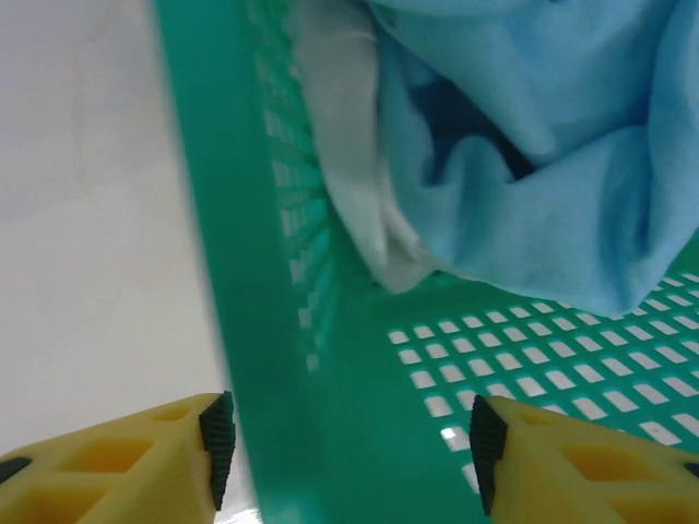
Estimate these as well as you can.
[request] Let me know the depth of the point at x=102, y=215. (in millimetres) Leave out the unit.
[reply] 164
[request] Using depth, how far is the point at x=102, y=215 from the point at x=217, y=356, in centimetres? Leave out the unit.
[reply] 7.2
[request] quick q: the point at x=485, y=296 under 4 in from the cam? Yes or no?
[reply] no
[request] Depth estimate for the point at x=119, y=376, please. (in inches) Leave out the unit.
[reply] 6.8
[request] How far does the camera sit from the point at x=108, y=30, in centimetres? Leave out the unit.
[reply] 15.5
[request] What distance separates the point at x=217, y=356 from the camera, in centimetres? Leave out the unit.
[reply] 17.9
